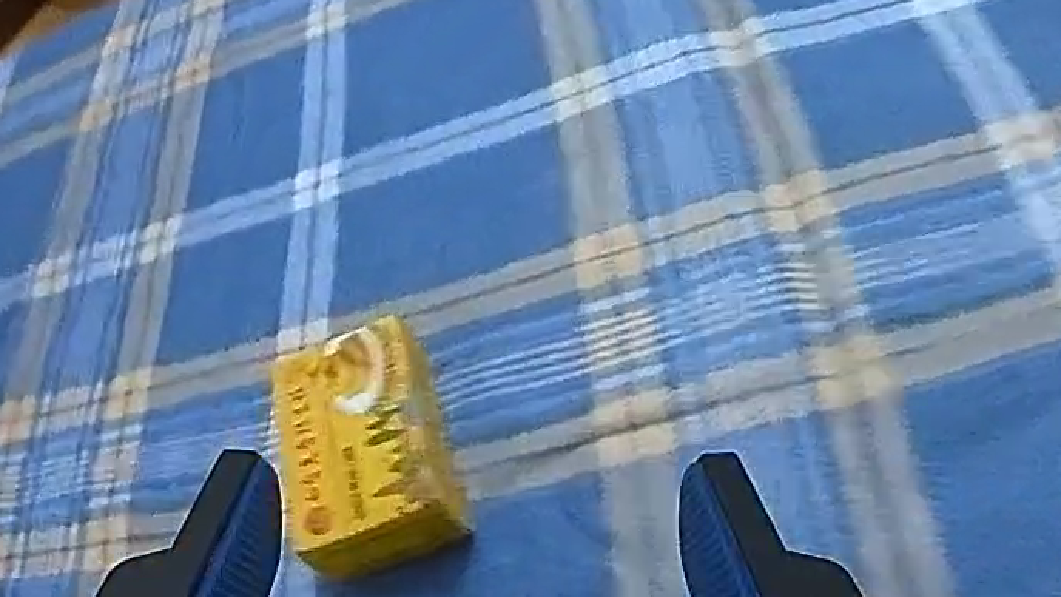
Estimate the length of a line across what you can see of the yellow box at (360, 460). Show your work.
True size ≈ 4.3 cm
Endpoints: (327, 340), (391, 569)
Size in pixels = √((391 - 327)² + (569 - 340)²) = 238 px
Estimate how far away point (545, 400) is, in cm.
16.9
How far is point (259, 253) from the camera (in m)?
0.222
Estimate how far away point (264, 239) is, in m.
0.224
